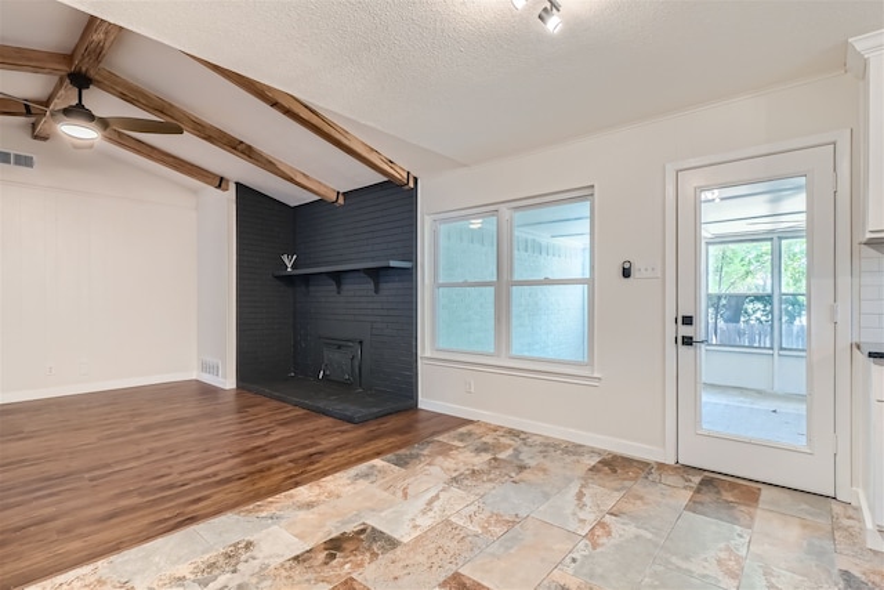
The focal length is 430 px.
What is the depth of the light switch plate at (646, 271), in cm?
325.0
